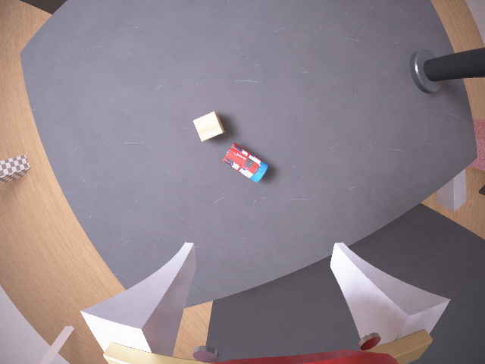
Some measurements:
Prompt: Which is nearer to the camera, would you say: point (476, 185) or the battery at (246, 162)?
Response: The battery at (246, 162)

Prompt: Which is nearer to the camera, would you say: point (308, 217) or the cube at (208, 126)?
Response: The cube at (208, 126)

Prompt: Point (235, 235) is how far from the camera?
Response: 38.0 cm

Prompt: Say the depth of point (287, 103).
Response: 32.4 cm

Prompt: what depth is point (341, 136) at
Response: 33.5 cm

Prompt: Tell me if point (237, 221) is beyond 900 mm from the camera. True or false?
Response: False

